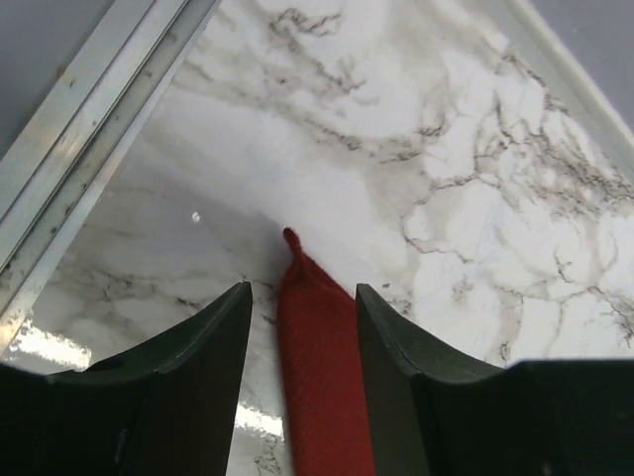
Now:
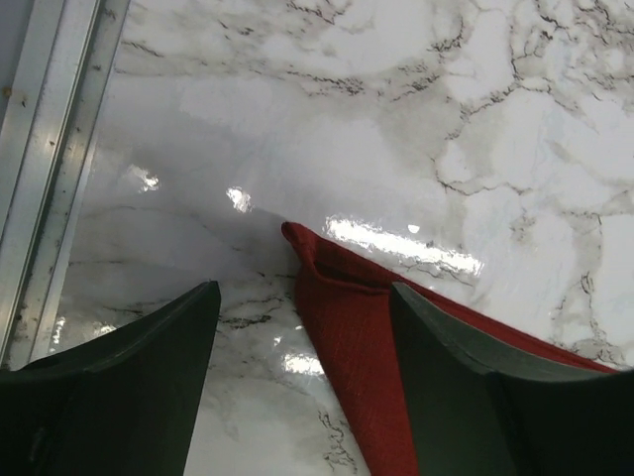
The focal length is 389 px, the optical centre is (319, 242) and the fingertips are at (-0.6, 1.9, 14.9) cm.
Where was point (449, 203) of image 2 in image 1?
[407, 255]
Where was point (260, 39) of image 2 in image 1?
[290, 89]
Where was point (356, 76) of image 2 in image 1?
[356, 137]
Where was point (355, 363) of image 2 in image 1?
[310, 371]
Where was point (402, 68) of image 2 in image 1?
[393, 140]
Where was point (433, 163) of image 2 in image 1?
[401, 219]
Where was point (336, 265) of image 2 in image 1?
[317, 277]
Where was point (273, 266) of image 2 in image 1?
[255, 271]
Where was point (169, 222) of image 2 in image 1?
[178, 212]
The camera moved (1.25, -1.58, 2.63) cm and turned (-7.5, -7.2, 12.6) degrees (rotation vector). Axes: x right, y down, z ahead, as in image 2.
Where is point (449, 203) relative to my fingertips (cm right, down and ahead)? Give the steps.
Same point in image 1: (407, 255)
Lens distortion: small
Without the rotation = (407, 255) rotated by (7.5, 7.2, -12.6) degrees = (456, 178)
Disparity in y = 178 - 203 = -25 px
Pixels from centre = 178 - 242 = -64 px
Depth = (focal length · move down - pixels from centre · move ahead) / disparity = (389 · (-1.58) - (-64) · 2.63) / (-25) = (-614.62 - (-168.32)) / (-25) = -446.3 / (-25) = 17.9 cm
Right of the camera = (x - centre x) · depth / focal length = (449 - 319) · 17.9 / 389 = 6.0 cm
Down from the camera = (y - centre y) · depth / focal length = (203 - 242) · 17.9 / 389 = -1.8 cm
Offset = (right, down, depth) - fingertips = (6.0, -1.8, 17.9) - (-0.6, 1.9, 14.9) = (6.6, -3.7, 3.0) cm
If I closed now, would that point be between the fingertips? no
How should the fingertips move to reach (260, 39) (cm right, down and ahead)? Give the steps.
Same point in image 1: (290, 89)
Lens distortion: small
Without the rotation = (290, 89) rotated by (7.5, 7.2, -12.6) degrees = (298, 34)
Disparity in x = 298 - 260 = 38 px
Pixels from centre = 298 - 319 = -21 px
Depth = (focal length · move right - pixels from centre · move ahead) / disparity = (389 · 1.25 - (-21) · 2.63) / 38 = (486.25 - (-55.23)) / 38 = 541.48 / 38 = 14.2 cm
Right of the camera = (x - centre x) · depth / focal length = (260 - 319) · 14.2 / 389 = -2.2 cm
Down from the camera = (y - centre y) · depth / focal length = (39 - 242) · 14.2 / 389 = -7.4 cm
Offset = (right, down, depth) - fingertips = (-2.2, -7.4, 14.2) - (-0.6, 1.9, 14.9) = (-1.6, -9.3, -0.7) cm
If I closed now, would that point be between the fingertips? no
